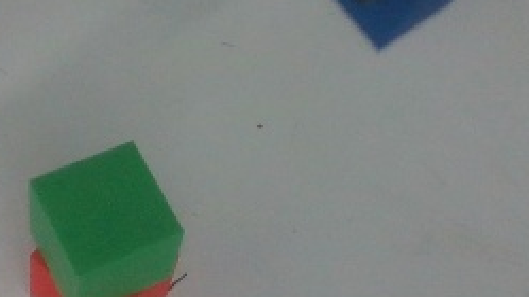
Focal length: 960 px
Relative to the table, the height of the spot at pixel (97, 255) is 11 centimetres.
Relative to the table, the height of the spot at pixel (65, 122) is 0 centimetres.
